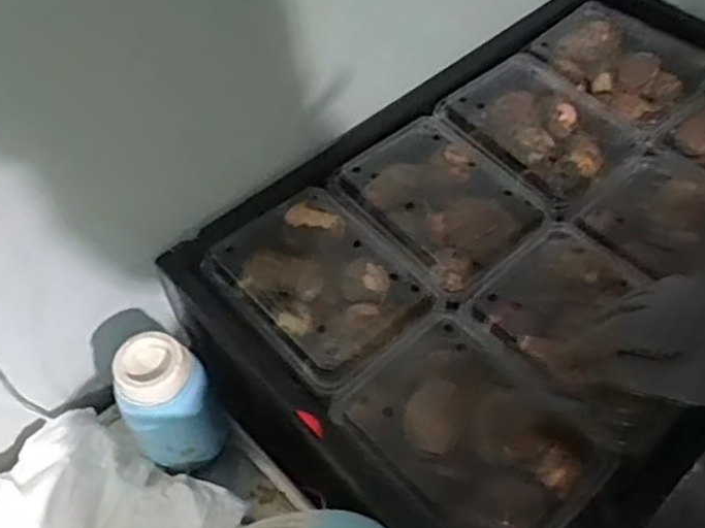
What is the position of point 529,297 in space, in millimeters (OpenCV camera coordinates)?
(143, 27, 582)

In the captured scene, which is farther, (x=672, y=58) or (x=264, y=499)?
(x=672, y=58)

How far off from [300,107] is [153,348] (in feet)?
0.79

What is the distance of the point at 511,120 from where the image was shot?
67.2 centimetres

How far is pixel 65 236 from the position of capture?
0.56 m

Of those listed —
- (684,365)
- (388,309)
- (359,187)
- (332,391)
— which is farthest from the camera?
(359,187)

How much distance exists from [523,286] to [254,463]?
281mm

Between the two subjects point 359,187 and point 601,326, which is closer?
point 601,326

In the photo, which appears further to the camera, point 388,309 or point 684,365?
point 388,309

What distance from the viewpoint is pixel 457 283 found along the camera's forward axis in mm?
596

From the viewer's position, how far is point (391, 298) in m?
0.58

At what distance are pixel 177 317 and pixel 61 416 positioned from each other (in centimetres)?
12.6

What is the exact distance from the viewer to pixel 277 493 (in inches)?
24.31

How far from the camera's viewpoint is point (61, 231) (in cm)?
55.0

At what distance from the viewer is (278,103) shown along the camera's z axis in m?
0.63

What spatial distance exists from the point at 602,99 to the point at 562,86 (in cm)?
4.2

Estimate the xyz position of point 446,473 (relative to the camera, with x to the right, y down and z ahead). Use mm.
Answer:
(66, 148, 509)

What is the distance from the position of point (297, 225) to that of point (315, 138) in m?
0.10

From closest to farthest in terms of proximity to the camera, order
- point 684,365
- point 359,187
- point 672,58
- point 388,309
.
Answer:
point 684,365, point 388,309, point 359,187, point 672,58

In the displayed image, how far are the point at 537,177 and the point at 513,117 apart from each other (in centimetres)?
7.4

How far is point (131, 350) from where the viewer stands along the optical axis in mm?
549

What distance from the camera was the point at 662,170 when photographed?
632 millimetres

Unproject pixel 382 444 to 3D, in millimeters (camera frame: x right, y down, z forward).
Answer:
(21, 124, 497)
